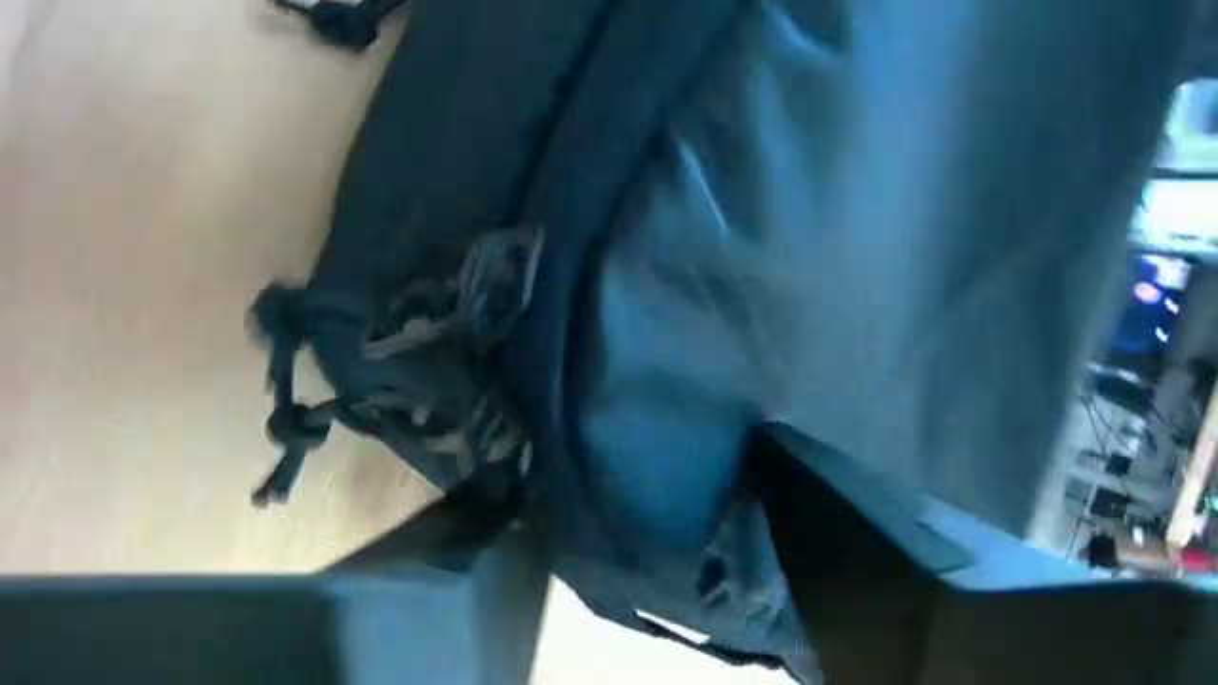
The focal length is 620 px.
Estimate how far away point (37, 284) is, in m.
0.108
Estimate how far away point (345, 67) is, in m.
0.131
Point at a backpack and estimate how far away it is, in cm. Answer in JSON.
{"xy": [695, 240], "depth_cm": 9.4}
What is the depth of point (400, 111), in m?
0.120
